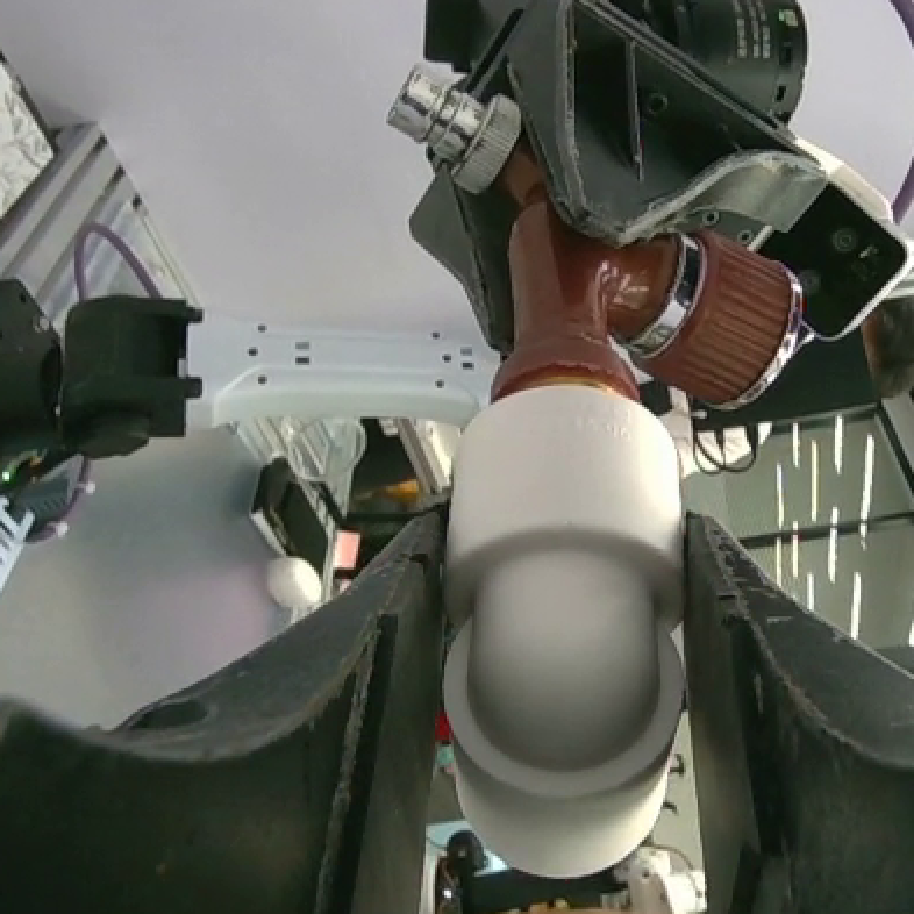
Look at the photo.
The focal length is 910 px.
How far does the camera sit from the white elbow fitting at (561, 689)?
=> 117 mm
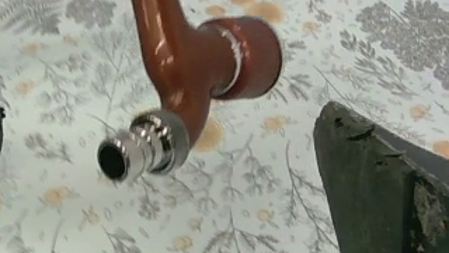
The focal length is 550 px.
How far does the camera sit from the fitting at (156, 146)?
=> 183 mm
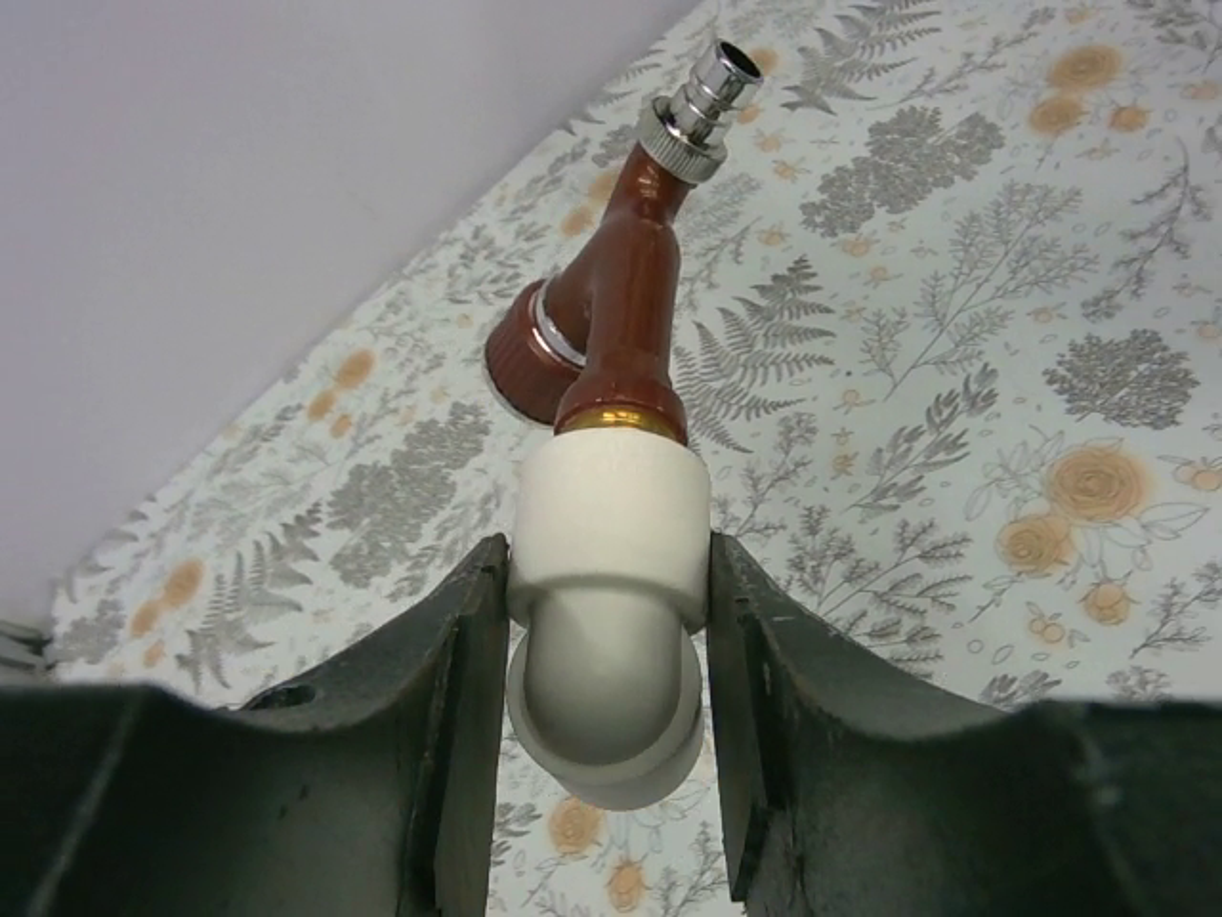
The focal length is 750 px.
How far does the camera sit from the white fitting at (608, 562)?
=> 122 mm
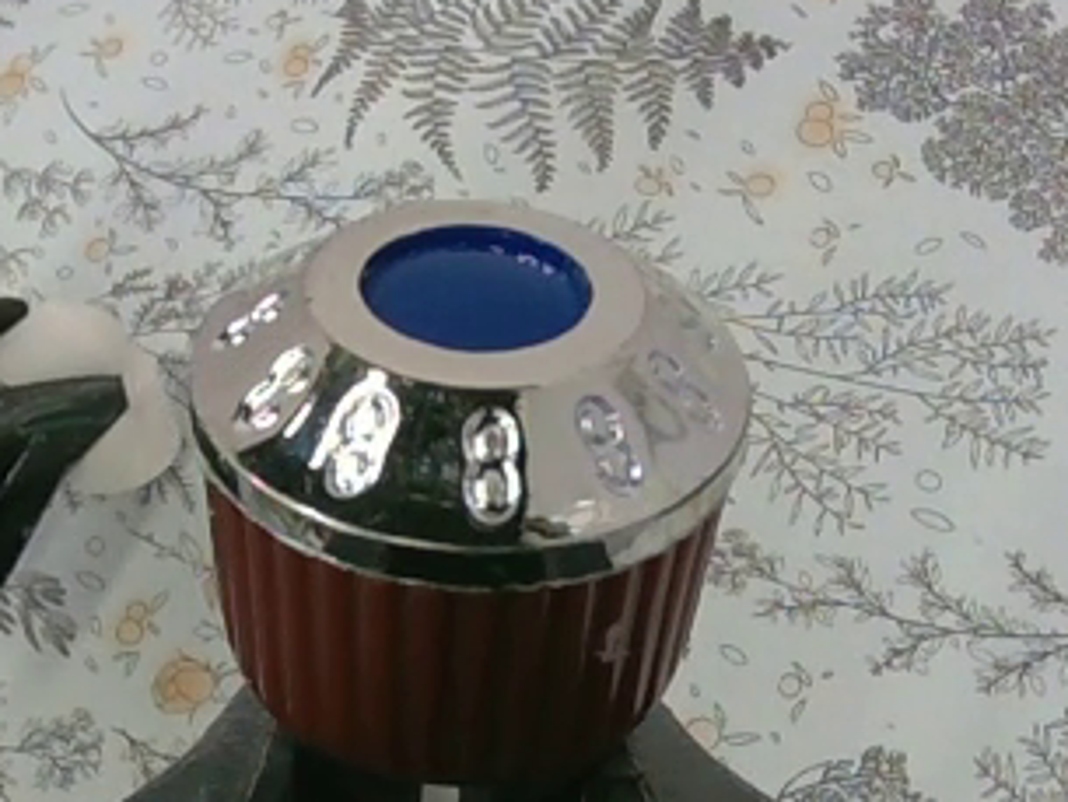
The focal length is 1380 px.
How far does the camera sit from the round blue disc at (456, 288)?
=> 94 mm
